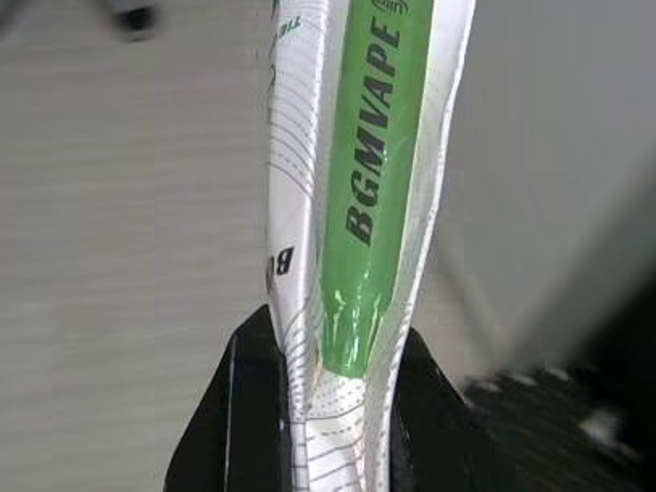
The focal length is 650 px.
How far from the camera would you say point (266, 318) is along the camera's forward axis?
89 mm

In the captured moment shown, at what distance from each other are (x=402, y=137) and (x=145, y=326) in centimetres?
85.6

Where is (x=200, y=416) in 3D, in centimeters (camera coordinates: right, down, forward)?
(-1.5, 2.0, 7.5)

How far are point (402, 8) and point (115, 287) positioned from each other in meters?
0.89

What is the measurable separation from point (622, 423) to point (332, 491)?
36.91 inches

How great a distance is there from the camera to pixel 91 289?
0.92 metres

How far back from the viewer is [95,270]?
0.94 metres

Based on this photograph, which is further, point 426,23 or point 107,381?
point 107,381

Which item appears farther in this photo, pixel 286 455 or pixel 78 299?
pixel 78 299

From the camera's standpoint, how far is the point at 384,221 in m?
0.09

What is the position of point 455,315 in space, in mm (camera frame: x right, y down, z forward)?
(189, 104, 1009)

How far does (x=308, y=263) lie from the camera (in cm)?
8.8

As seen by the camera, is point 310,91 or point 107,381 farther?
point 107,381

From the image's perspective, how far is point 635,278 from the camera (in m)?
0.83

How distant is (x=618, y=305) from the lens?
2.849 feet

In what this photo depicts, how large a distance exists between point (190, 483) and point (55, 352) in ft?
2.87

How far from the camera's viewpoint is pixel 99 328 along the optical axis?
0.89 m

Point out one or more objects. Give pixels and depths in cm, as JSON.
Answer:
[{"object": "white-and-green packet", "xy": [363, 168], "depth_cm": 9.3}]
